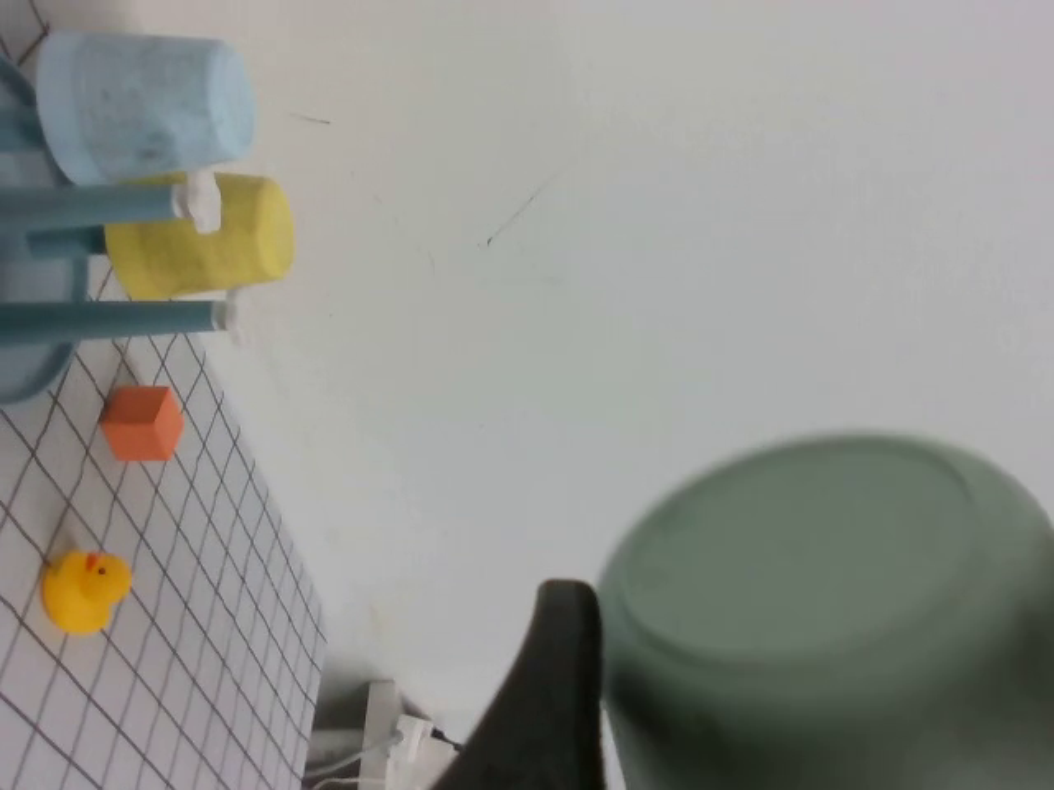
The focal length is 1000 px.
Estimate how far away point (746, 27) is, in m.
0.612
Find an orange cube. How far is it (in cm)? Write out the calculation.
Position in the image: (142, 422)
Edges: (99, 423), (183, 423)
Size in pixels = 183 - 99 = 84 px
Real size ≈ 5.4 cm
Depth = focal length * real size / size in pixels = 1000 * 5.4 / 84 = 64.3 cm
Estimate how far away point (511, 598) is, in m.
1.010
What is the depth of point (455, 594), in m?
1.015
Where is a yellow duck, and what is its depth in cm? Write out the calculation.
Position in the image: (83, 590)
Edges: (79, 636), (89, 552)
Size in pixels = sqrt((89 - 79)^2 + (636 - 552)^2) = 85 px
Real size ≈ 4.9 cm
Depth = focal length * real size / size in pixels = 1000 * 4.9 / 85 = 57.6 cm
